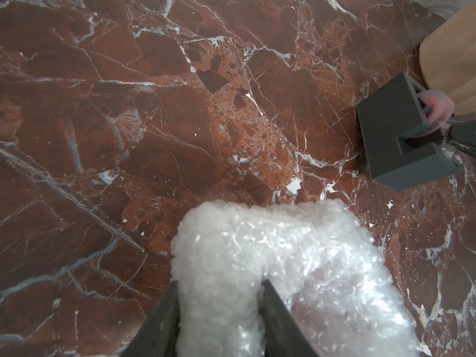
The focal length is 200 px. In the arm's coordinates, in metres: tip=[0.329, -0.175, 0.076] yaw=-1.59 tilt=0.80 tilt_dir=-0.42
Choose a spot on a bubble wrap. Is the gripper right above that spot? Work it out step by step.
Bubble wrap: pixel (336, 273)
Spot straight below the gripper: (219, 290)
Offset right in the picture ≈ 0.051 m
Offset up in the picture ≈ 0.008 m
Picture right, in the arm's axes = (cos(yaw), sin(yaw)) = (cos(-1.59), sin(-1.59)) = (-0.019, -1.000)
Picture up, in the arm's axes = (-sin(yaw), cos(yaw)) = (1.000, -0.019)
Move = offset right * picture right + offset up * picture up = 0.051 * (-0.019, -1.000) + 0.008 * (1.000, -0.019) = (0.007, -0.051) m
Target = tip + move = (0.329, -0.175) + (0.007, -0.051) = (0.336, -0.226) m
Length of the move = sqrt(0.007^2 + (-0.051)^2) = 0.051 m
Lined up (within 0.02 m)? 0.051 >= 0.02, so no
